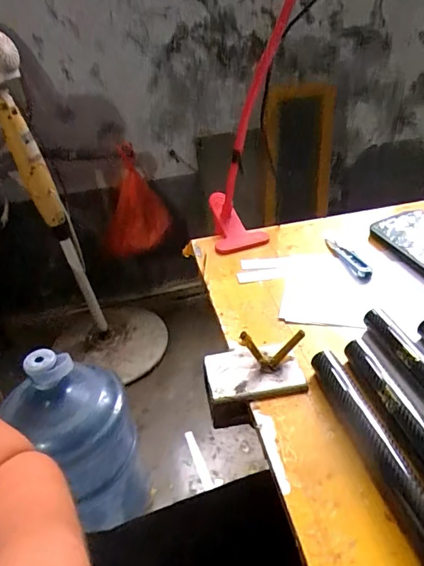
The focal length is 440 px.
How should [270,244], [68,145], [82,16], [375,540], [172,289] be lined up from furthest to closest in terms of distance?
[172,289] > [68,145] > [82,16] > [270,244] > [375,540]

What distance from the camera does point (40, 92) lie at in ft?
4.43

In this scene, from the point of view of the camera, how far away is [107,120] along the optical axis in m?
1.36

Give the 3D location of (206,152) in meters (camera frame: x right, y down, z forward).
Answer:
(-0.020, -0.449, 1.501)

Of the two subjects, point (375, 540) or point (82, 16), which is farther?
point (82, 16)

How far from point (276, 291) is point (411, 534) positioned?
0.860ft

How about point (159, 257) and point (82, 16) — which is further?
point (159, 257)

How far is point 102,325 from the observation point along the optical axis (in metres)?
1.44

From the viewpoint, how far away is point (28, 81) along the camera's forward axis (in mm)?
1336

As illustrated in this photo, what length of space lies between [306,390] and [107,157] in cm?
125.0

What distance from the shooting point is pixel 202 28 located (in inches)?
53.73

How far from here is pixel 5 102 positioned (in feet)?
3.42

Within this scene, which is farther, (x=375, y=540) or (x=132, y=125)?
(x=132, y=125)

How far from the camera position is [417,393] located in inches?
13.77

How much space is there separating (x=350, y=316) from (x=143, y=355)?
3.431ft

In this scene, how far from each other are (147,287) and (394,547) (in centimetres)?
148.3

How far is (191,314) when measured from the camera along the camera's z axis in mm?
1671

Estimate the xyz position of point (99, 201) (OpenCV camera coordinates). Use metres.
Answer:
(-0.391, -0.284, 1.525)

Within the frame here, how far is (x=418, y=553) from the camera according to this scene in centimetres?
26.2

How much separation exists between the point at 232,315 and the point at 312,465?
0.18 metres

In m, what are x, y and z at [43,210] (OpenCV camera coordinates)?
(-0.454, -0.196, 1.182)

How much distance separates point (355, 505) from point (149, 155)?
1.45m

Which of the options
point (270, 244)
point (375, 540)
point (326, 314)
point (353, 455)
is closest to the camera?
point (375, 540)
